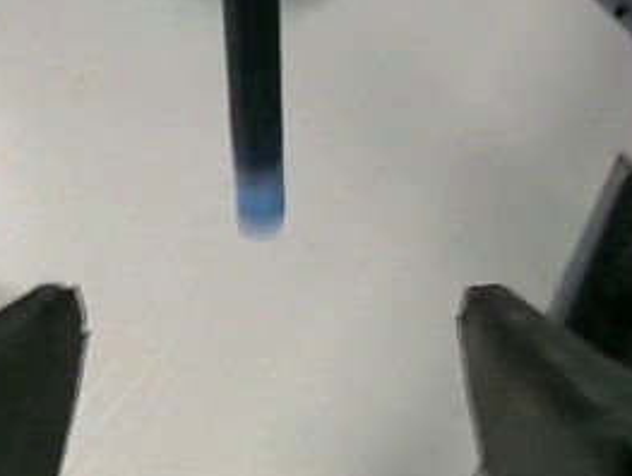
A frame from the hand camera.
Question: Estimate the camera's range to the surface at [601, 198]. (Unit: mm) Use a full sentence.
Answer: Looking through the camera, the surface at [601, 198] is about 641 millimetres away.

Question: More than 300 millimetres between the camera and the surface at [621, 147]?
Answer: Yes.

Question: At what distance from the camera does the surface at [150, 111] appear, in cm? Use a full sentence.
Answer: The estimated depth of the surface at [150, 111] from the camera is 48.3 centimetres.

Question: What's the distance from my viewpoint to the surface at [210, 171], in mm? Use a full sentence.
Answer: The distance from the camera to the surface at [210, 171] is 487 millimetres.

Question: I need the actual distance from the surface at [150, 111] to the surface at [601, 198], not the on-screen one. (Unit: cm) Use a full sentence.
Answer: The 3D distance between the surface at [150, 111] and the surface at [601, 198] comes to 32.4 centimetres.

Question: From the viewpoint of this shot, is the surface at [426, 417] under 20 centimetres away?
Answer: No.

